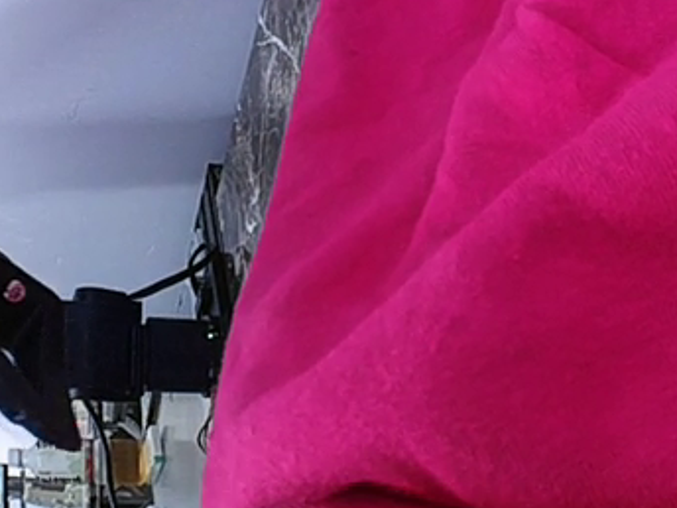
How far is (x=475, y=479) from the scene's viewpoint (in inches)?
3.35

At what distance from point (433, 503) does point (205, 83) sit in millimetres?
561

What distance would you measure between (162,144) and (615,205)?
594mm

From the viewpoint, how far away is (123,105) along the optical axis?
59.9 cm

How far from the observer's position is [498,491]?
8.5cm

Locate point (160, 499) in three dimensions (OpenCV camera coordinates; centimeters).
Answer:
(-24.8, 35.2, 89.5)

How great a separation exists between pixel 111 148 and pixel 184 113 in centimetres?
8.3

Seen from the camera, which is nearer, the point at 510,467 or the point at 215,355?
the point at 510,467

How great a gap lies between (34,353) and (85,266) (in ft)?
1.97

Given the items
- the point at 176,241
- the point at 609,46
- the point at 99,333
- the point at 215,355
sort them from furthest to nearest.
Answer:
1. the point at 176,241
2. the point at 215,355
3. the point at 99,333
4. the point at 609,46

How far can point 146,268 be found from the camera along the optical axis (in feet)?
2.45

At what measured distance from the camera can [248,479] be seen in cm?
9.4

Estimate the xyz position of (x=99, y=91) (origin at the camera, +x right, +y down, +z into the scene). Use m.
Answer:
(-0.220, -0.149, 0.582)

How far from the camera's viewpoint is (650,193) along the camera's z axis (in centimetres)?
9.0

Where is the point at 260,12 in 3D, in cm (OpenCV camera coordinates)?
(-6.2, -19.6, 52.3)

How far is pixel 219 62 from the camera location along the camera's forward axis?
58.3cm

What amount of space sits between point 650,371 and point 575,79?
5.4 centimetres

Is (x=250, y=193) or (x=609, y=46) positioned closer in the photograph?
(x=609, y=46)

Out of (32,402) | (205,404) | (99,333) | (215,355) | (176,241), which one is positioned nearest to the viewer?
(32,402)

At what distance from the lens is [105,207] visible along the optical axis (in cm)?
67.6

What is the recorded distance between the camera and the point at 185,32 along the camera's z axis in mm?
556

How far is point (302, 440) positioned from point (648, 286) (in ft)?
0.18

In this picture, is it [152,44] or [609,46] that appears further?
[152,44]
